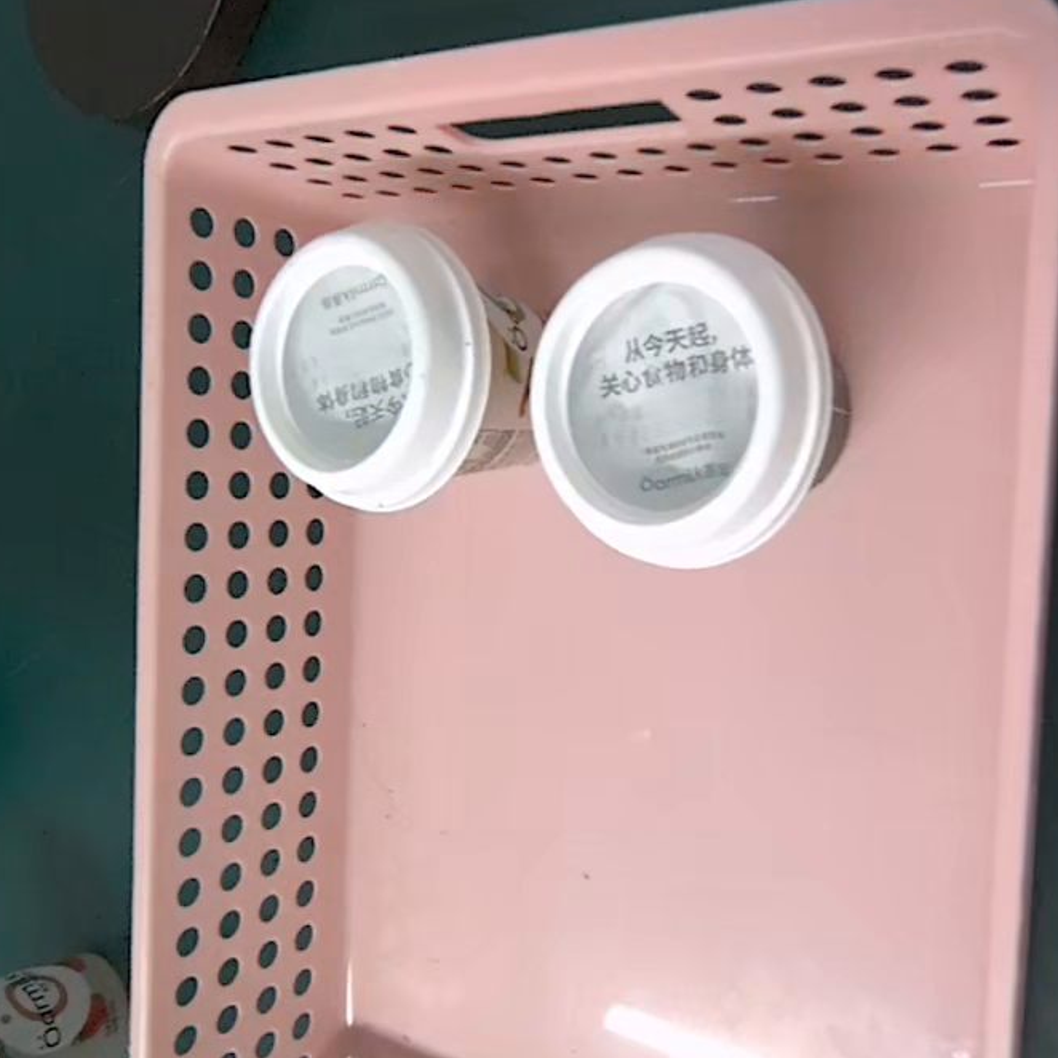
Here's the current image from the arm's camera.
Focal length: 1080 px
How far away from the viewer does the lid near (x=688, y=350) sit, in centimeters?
24.5

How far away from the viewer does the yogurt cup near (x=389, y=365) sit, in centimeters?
28.4

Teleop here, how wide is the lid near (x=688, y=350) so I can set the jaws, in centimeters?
6.9

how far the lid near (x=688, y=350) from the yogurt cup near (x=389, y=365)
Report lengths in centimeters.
8.7

